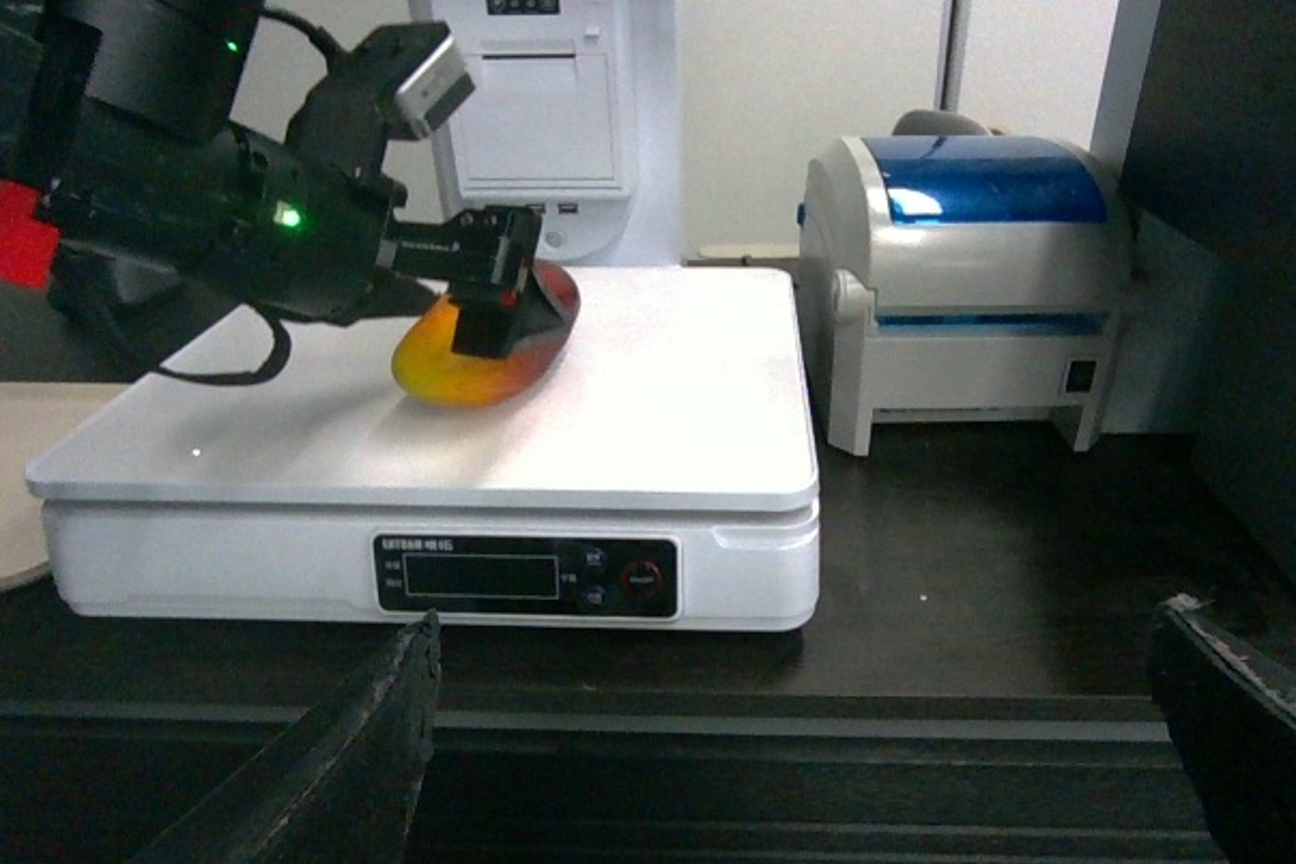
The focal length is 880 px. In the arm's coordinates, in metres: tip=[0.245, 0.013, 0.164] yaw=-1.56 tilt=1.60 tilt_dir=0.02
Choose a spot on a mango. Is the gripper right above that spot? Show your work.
Mango: pixel (456, 383)
Where the gripper would land: below the picture
Offset right in the picture ≈ -0.126 m
Offset up in the picture ≈ 0.281 m
Picture right, in the arm's axes = (cos(yaw), sin(yaw)) = (cos(-1.56), sin(-1.56)) = (0.011, -1.000)
Picture up, in the arm's axes = (-sin(yaw), cos(yaw)) = (1.000, 0.011)
Move = offset right × picture right + offset up × picture up = -0.126 × (0.011, -1.000) + 0.281 × (1.000, 0.011) = (0.280, 0.129) m
New position = tip + move = (0.245, 0.013) + (0.280, 0.129) = (0.525, 0.142) m
Length of the move = √(0.280² + 0.129²) = 0.308 m
Lined up (within 0.02 m)? 0.308 ≥ 0.02, so no
